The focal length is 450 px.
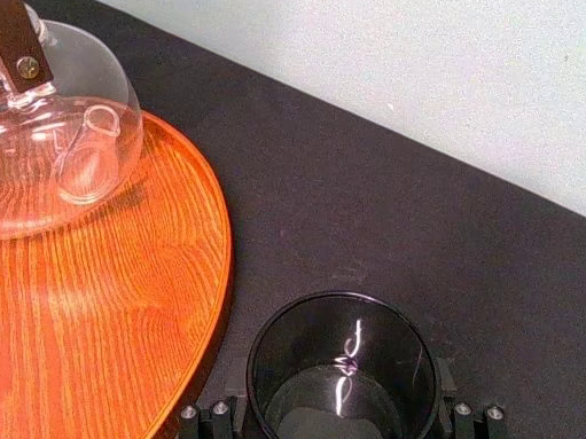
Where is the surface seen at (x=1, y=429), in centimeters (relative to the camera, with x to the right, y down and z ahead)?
(-11.9, 8.6, 18.8)

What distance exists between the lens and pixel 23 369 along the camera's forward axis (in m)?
0.21

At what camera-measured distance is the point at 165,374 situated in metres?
0.20

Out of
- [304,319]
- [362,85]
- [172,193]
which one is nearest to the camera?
[304,319]

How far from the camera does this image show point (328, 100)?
0.38 meters

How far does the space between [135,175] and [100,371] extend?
0.452ft

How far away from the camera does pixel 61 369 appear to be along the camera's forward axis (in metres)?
0.21

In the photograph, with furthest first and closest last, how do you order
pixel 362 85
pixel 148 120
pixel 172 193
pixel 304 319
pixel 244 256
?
pixel 362 85, pixel 148 120, pixel 172 193, pixel 244 256, pixel 304 319

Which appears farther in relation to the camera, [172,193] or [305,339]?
[172,193]

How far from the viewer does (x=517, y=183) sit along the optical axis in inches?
12.08

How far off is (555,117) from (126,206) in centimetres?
26.7

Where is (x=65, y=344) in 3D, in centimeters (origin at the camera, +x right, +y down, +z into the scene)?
(-10.6, 5.9, 21.6)

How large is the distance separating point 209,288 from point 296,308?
7.6cm

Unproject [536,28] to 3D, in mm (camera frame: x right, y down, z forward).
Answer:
(137, -108, 248)

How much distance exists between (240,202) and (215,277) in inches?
2.54

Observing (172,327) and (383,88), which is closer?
(172,327)

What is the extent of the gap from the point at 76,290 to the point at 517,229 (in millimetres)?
254

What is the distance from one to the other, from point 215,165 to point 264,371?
0.17 meters

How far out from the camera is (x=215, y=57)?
0.43 metres

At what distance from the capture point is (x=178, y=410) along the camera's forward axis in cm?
18.7

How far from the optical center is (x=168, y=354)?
0.21 meters

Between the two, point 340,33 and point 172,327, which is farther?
point 340,33

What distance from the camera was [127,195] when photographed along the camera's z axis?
0.29 m
